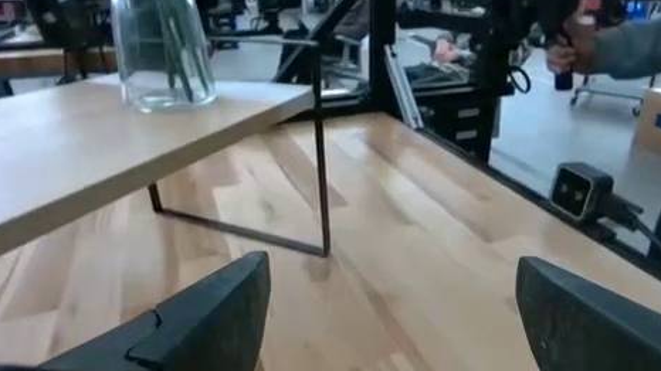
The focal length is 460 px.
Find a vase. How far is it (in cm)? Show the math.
Position in the image: (159, 31)
Edge pixels: (114, 30), (198, 18)
Size in pixels = sqrt((198 - 114)^2 + (30 - 18)^2) = 85 px
True size ≈ 5.2 cm
Depth = focal length * true size / size in pixels = 460 * 5.2 / 85 = 28.1 cm
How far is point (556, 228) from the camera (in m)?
0.450
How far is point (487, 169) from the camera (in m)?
0.586
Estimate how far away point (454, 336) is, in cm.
32.3
